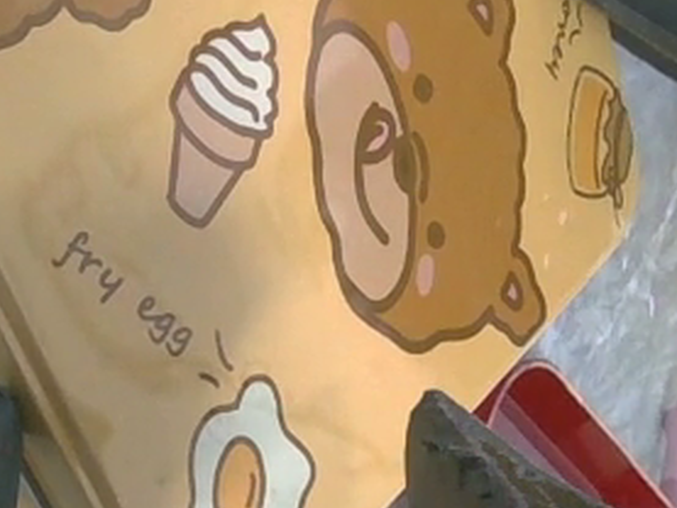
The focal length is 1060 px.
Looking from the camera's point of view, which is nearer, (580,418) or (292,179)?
(292,179)

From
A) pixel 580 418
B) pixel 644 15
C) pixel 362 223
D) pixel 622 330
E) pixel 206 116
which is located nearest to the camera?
pixel 206 116

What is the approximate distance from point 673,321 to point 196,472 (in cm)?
35.2

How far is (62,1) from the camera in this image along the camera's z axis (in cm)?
14.8

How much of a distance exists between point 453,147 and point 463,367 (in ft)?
0.146

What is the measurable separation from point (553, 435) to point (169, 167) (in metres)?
0.251

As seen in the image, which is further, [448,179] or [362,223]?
[448,179]

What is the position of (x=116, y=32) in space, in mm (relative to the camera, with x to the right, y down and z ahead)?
(-33, -33, 155)

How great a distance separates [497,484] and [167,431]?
6.8 cm

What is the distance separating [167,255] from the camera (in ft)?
0.527

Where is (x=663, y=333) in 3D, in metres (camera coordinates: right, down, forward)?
(0.139, 0.035, 0.466)

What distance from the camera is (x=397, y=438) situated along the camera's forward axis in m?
0.199

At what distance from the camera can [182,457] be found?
0.526 feet

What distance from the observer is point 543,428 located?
0.374 m

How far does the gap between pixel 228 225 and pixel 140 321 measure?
0.076 ft

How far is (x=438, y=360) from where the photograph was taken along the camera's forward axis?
0.690ft

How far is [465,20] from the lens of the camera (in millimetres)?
223

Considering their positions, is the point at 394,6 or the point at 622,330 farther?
the point at 622,330

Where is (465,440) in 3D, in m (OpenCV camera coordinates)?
(0.014, 0.021, 0.120)

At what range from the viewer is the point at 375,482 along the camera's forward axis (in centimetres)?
19.5

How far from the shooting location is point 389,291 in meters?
0.200

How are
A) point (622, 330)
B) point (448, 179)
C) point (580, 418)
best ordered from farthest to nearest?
point (622, 330) → point (580, 418) → point (448, 179)

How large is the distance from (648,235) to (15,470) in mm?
358
